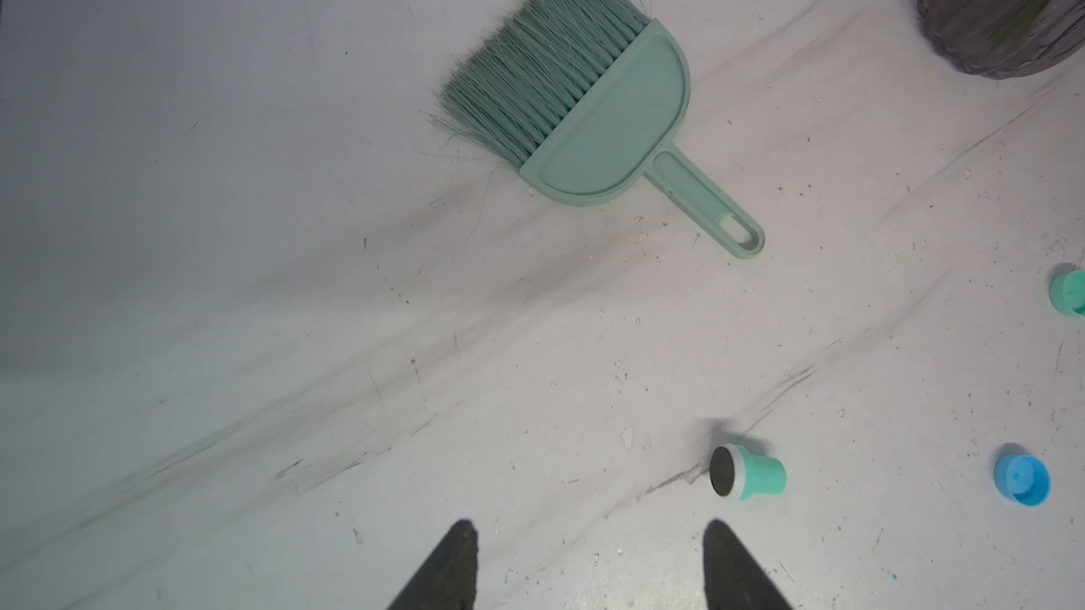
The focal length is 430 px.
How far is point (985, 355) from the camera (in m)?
0.256
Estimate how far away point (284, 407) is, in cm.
22.7
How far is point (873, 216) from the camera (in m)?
0.260
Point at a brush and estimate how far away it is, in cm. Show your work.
Location: (569, 95)
Endpoints: (501, 26), (740, 257)
Apparent size = √((740 - 501)² + (257 - 26)²) = 332 px
Physical size ≈ 18.7 cm
Distance from the camera = focal length × physical size / apparent size = 430 × 18.7 / 332 = 24.2 cm
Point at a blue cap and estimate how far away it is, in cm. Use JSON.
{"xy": [1020, 474], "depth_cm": 24.6}
